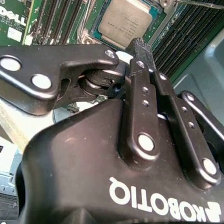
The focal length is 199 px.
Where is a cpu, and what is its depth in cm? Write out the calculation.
Location: (123, 21)
Opposite edges: (106, 10), (144, 32)
Apparent size = sqrt((144 - 106)^2 + (32 - 10)^2) = 44 px
Real size: about 4.3 cm
Depth = focal length * real size / apparent size = 199 * 4.3 / 44 = 19.4 cm
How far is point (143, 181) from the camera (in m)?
0.059
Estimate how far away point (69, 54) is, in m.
0.086
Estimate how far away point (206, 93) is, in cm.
19.3
